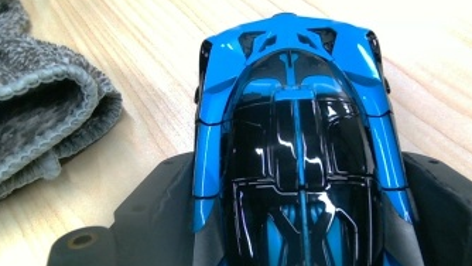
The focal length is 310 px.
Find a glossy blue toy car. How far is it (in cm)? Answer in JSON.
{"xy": [301, 181], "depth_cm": 6.6}
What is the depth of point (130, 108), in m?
0.14
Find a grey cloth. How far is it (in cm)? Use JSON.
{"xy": [47, 101], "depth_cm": 10.7}
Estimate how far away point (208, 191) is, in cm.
7.5
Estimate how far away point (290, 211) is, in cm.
6.4
